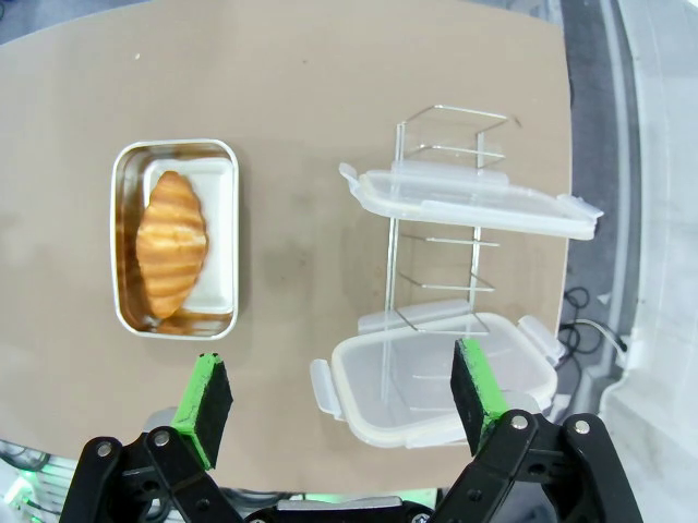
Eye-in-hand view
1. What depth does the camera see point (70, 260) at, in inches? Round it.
15
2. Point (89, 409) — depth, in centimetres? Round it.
42
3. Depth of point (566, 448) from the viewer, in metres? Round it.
0.08
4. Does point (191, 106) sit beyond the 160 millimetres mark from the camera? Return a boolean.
true
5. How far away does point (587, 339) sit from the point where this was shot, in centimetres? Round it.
141
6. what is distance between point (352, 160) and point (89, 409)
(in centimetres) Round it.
45
